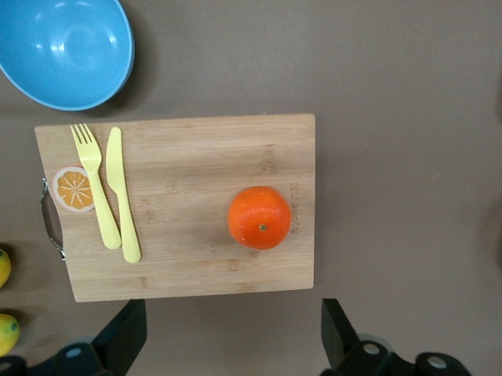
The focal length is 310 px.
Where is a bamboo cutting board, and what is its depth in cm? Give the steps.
Location: (189, 164)
Endpoints: (58, 213), (314, 201)
Apparent span = √((314 - 58)² + (213 - 201)²) = 256 px
Physical span ≈ 32.2 cm
Distance = focal length · physical span / apparent span = 310 · 32.2 / 256 = 39.0 cm
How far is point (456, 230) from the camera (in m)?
0.425
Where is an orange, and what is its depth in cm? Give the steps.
Location: (259, 218)
Endpoints: (227, 218), (290, 218)
Apparent span = 290 - 227 = 63 px
Physical span ≈ 7.2 cm
Distance = focal length · physical span / apparent span = 310 · 7.2 / 63 = 35.4 cm
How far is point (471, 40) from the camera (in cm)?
36.0
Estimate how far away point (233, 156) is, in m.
0.370
